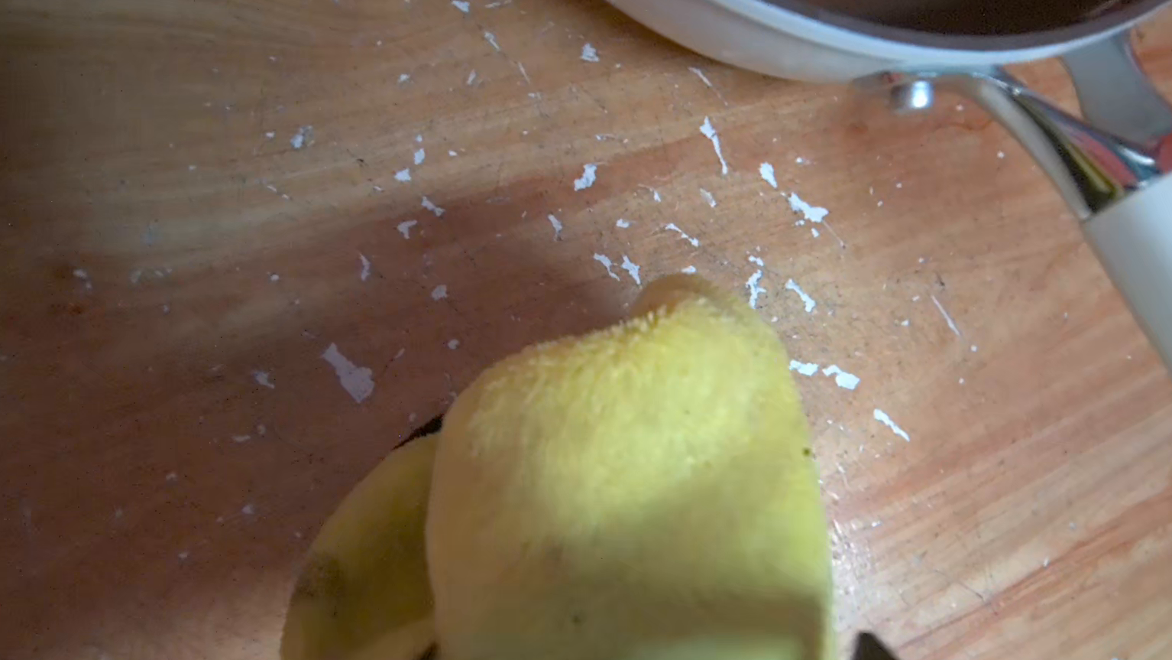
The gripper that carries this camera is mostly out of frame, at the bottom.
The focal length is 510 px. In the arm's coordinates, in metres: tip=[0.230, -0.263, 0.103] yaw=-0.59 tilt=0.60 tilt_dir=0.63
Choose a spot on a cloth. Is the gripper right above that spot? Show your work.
Cloth: pixel (624, 518)
Spot straight below the gripper: (593, 544)
Gap right in the image ≈ -0.008 m (as if seen from straight overhead; perspective puts the point's pixel right of the landing spot)
Gap up in the image ≈ 0.027 m
Image right, in the arm's axes = (cos(yaw), sin(yaw)) = (cos(-0.59), sin(-0.59)) = (0.831, -0.556)
Image up, in the arm's axes = (-sin(yaw), cos(yaw)) = (0.556, 0.831)
Move = gap right · image right + gap up · image up = -0.008 · (0.831, -0.556) + 0.027 · (0.556, 0.831) = (0.008, 0.027) m
Goal = tip + move = (0.230, -0.263) + (0.008, 0.027) = (0.238, -0.236) m
Length of the move = √(0.008² + 0.027²) = 0.028 m
Lined up (within 0.02 m)? 0.028 ≥ 0.02, so no
